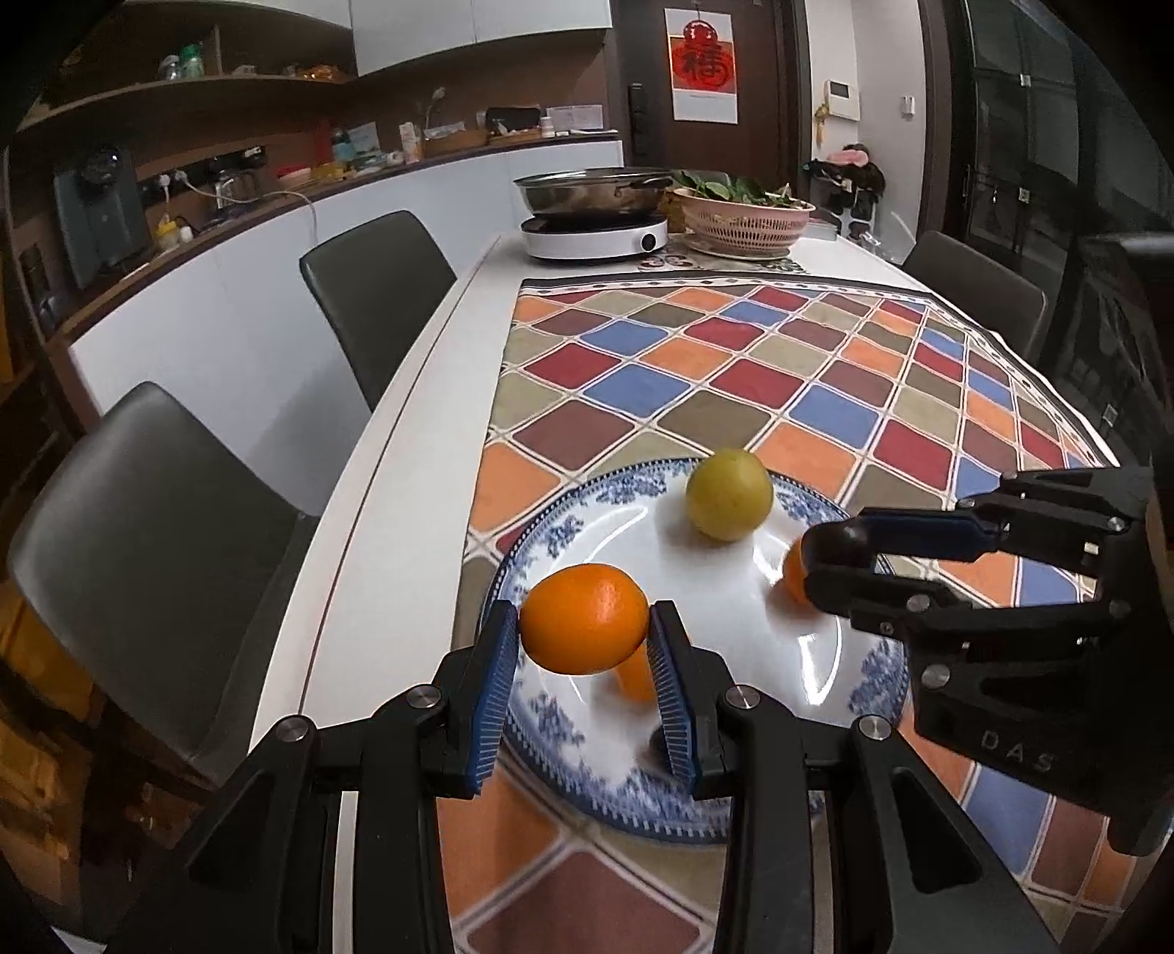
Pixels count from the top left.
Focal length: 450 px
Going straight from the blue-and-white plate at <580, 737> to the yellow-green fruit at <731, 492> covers five inches.
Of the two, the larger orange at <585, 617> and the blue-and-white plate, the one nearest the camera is the larger orange.
